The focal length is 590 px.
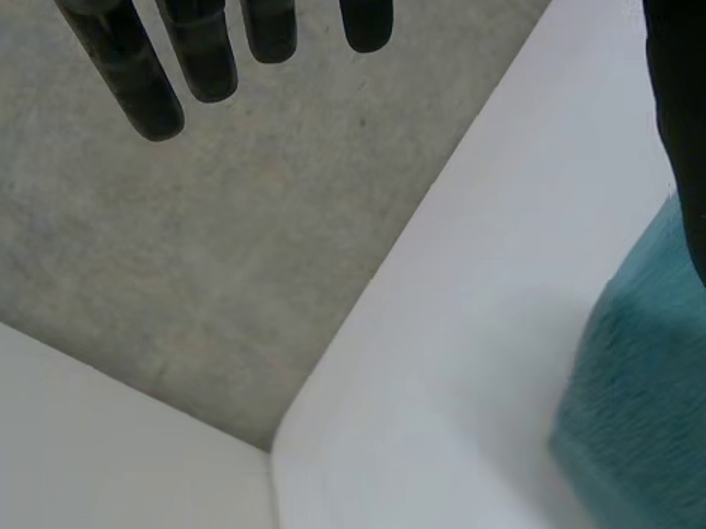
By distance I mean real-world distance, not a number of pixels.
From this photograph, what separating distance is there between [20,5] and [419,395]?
495mm

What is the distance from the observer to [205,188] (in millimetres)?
603

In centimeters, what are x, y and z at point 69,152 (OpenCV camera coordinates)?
(-27.0, -10.7, 57.5)

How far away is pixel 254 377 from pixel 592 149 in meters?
0.422

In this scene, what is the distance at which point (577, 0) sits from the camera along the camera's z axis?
0.569m

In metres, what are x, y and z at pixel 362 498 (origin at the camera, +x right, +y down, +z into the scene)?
(0.007, 0.163, 0.412)

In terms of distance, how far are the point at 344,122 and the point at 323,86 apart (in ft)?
0.138

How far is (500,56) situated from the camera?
0.635 m

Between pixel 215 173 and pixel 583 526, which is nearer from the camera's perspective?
pixel 583 526

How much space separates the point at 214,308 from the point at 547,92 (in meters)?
0.392

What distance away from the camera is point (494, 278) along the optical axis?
0.419 meters

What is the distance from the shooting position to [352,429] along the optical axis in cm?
48.7

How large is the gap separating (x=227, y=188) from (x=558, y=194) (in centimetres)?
33.7

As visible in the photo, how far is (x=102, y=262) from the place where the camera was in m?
0.599

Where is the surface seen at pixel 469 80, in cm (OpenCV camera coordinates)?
(12.7, -20.0, 63.4)

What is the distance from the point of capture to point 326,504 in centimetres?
45.6

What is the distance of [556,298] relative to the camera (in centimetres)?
34.5

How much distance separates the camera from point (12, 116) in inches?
22.09

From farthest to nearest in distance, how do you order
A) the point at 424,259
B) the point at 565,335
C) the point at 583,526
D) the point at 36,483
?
the point at 424,259, the point at 36,483, the point at 565,335, the point at 583,526

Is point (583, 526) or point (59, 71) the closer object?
point (583, 526)

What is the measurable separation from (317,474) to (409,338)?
0.455 ft

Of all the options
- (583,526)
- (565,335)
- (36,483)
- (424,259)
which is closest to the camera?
(583,526)

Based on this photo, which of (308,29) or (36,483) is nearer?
(36,483)
